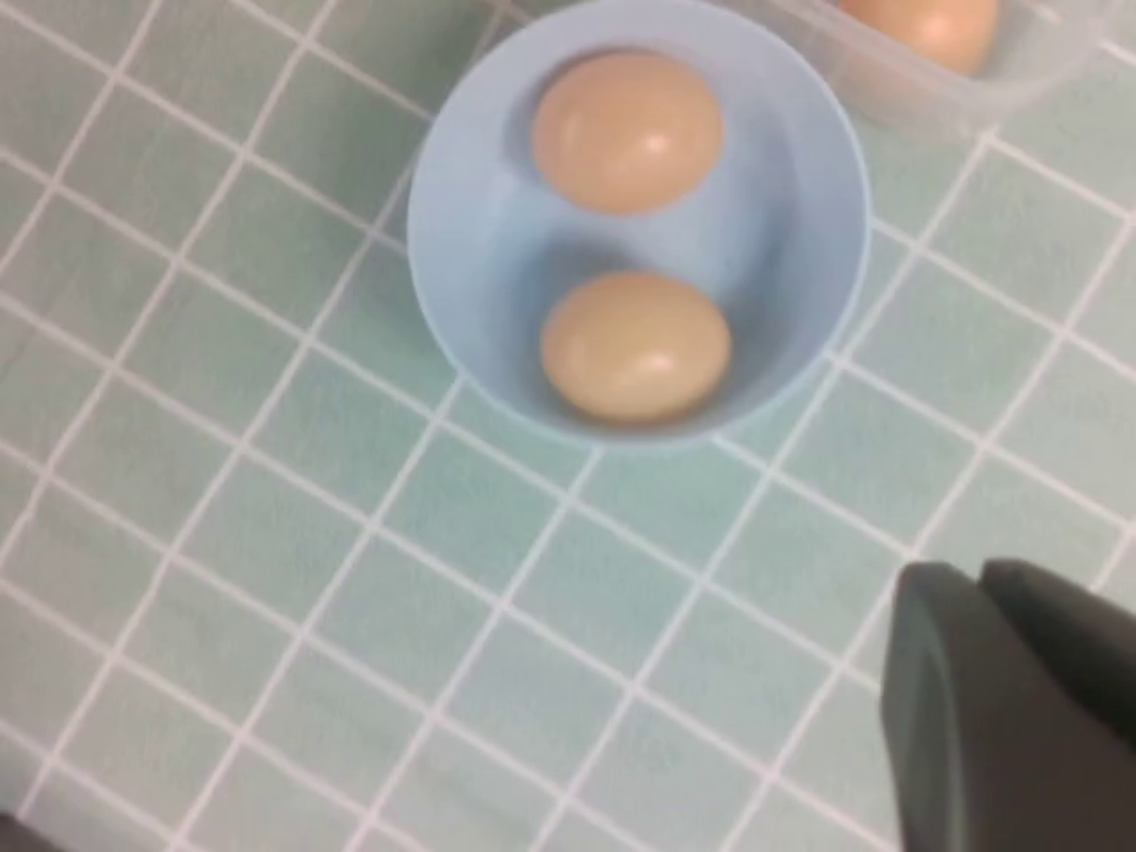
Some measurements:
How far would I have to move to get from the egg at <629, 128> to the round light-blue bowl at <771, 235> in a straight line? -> 2.3 inches
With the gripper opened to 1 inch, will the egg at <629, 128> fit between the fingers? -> no
